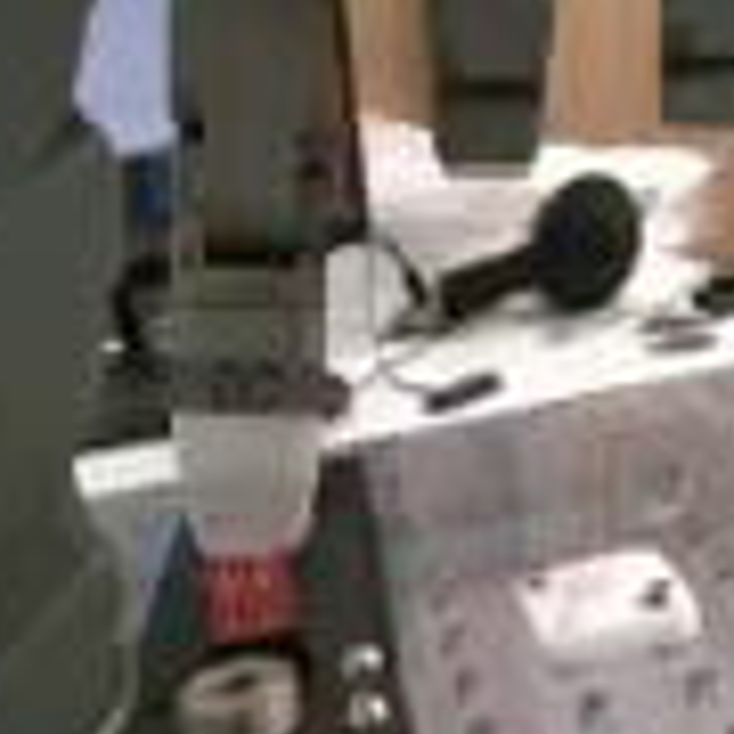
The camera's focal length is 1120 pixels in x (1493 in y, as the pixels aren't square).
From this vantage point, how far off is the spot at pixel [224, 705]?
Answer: About 8.3 in.
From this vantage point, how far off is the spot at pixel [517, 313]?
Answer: About 45.2 in.
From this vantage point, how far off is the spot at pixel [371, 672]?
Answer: About 10.1 in.
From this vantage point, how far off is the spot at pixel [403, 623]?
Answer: About 11.9 in.
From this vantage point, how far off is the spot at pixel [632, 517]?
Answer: About 13.5 in.
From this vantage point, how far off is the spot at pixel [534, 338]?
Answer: About 40.2 in.
